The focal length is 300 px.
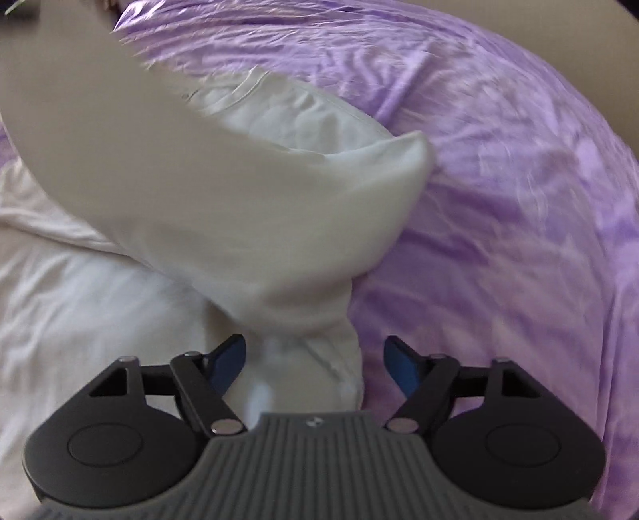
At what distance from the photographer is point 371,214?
175 millimetres

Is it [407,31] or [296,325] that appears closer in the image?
[296,325]

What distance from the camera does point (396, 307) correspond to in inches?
7.34

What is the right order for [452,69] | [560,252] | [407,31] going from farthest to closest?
[407,31] → [452,69] → [560,252]

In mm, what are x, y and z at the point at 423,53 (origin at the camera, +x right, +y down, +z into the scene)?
(181, -363, 387)

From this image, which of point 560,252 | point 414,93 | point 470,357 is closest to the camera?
point 470,357

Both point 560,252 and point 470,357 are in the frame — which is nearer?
point 470,357

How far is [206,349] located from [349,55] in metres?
0.425

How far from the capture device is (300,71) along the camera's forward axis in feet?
1.047

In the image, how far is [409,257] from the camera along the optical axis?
20.5 cm

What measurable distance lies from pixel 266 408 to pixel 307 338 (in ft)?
0.147

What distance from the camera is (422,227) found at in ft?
0.713

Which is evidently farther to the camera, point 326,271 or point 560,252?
point 560,252

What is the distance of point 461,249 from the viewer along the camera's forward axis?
20.7 centimetres

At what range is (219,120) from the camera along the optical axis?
26.4cm

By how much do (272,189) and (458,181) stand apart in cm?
17.7

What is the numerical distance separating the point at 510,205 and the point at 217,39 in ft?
1.646

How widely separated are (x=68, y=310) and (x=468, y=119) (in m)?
0.433

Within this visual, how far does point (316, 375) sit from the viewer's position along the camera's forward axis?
15.2cm

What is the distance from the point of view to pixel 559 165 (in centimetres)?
26.4

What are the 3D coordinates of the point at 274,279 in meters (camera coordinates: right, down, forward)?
(-0.020, 0.005, 0.140)

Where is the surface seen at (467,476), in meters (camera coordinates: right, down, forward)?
(0.027, 0.038, 0.039)
